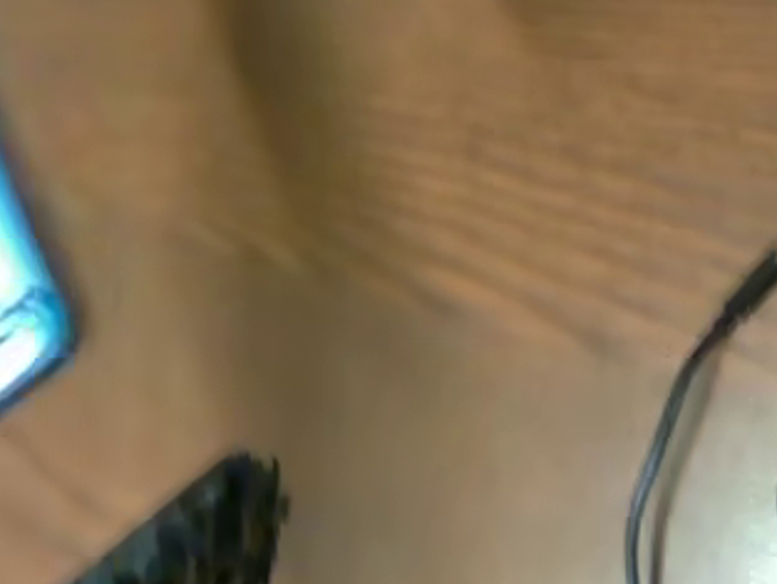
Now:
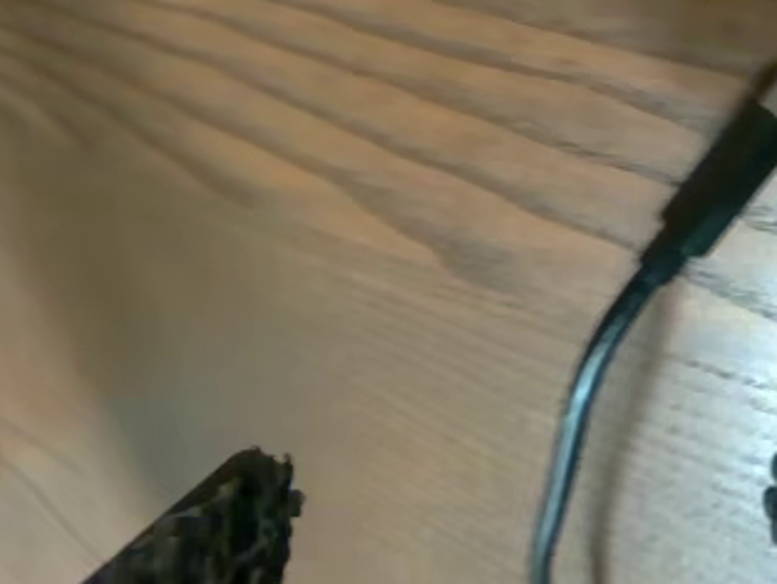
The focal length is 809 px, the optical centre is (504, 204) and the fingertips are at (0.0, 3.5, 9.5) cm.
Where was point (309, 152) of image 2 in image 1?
[507, 284]
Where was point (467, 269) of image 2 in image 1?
[600, 352]
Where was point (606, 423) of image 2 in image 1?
[678, 441]
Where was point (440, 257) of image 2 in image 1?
[584, 345]
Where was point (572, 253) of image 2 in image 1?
[663, 340]
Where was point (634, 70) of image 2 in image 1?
[708, 246]
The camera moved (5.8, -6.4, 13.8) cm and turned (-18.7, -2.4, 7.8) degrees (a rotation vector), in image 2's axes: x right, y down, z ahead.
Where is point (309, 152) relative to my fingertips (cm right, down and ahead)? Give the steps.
Same point in image 1: (507, 284)
Lens distortion: small
Without the rotation = (507, 284) rotated by (18.7, 2.4, -7.8) degrees = (534, 14)
Shift in x = 534 - 309 = 225 px
Pixels from centre = 534 - 504 = 30 px
Depth = (focal length * move right - pixels from centre * move ahead) / shift = (809 * 5.8 - 30 * 13.8) / 225 = (4692.2 - 414) / 225 = 4278.2 / 225 = 19.0 cm
Right of the camera = (x - centre x) * depth / focal length = (309 - 504) * 19.0 / 809 = -4.6 cm
Down from the camera = (y - centre y) * depth / focal length = (152 - 204) * 19.0 / 809 = -1.2 cm
From the fingertips = (right, down, depth) - fingertips = (-4.6, -1.2, 19.0) - (0.0, 3.5, 9.5) = (-4.6, -4.7, 9.5) cm
Between the fingers? no
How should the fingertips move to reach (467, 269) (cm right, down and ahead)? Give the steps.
Same point in image 1: (600, 352)
Lens distortion: small
Without the rotation = (600, 352) rotated by (18.7, 2.4, -7.8) degrees = (636, 70)
Shift in y = 70 - 269 = -199 px
Pixels from centre = 70 - 204 = -134 px
Depth = (focal length * move down - pixels from centre * move ahead) / shift = (809 * (-6.4) - (-134) * 13.8) / (-199) = (-5177.6 - (-1849.2)) / (-199) = -3328.4 / (-199) = 16.7 cm
Right of the camera = (x - centre x) * depth / focal length = (467 - 504) * 16.7 / 809 = -0.8 cm
Down from the camera = (y - centre y) * depth / focal length = (269 - 204) * 16.7 / 809 = 1.3 cm
From the fingertips = (right, down, depth) - fingertips = (-0.8, 1.3, 16.7) - (0.0, 3.5, 9.5) = (-0.8, -2.2, 7.2) cm
Between the fingers? no
